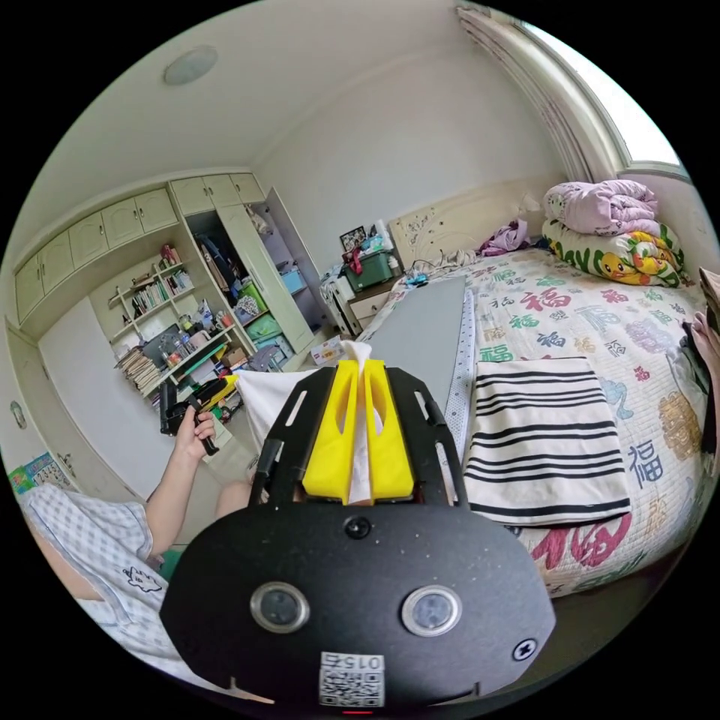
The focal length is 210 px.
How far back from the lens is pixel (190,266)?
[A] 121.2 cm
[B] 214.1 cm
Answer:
B
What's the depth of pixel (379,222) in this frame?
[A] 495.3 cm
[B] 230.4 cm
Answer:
B
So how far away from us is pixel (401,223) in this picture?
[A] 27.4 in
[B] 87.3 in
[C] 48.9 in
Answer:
B
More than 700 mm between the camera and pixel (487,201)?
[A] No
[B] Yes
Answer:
B
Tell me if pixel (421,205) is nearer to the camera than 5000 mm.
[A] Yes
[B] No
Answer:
A
